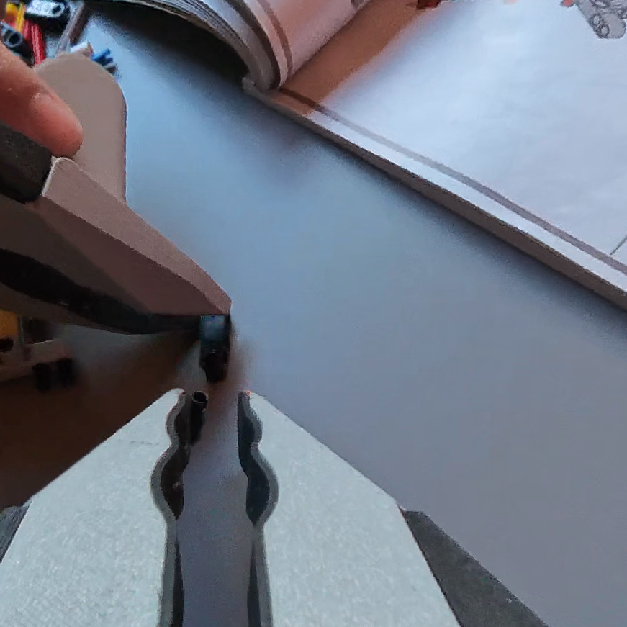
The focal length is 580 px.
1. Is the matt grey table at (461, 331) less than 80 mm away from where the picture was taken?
nope
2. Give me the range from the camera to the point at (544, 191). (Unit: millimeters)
195 mm
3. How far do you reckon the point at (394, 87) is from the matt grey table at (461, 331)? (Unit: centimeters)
9.0 cm
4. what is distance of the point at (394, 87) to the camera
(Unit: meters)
0.224 m
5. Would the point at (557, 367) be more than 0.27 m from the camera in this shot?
nope
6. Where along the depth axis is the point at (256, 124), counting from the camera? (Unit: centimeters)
23.2 cm
